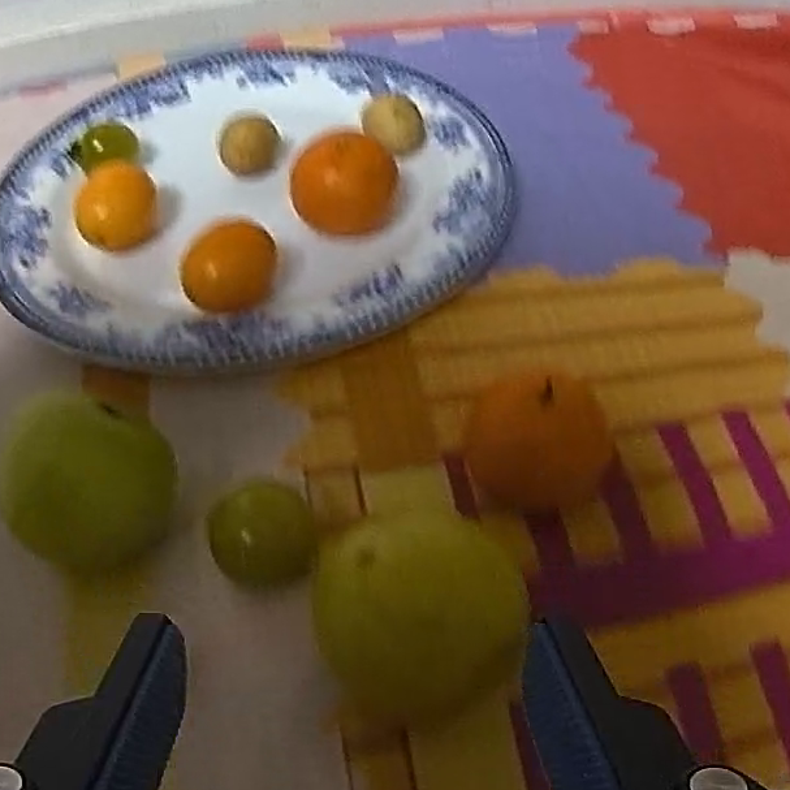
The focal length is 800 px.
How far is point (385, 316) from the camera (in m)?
0.259
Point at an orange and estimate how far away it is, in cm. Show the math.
Location: (535, 440)
Edges: (458, 445), (616, 445)
Span in pixels = 616 - 458 = 158 px
Physical span ~ 4.3 cm
Depth = focal length * physical span / span in pixels = 800 * 4.3 / 158 = 21.8 cm
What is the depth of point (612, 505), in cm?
22.4
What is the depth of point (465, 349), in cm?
26.5
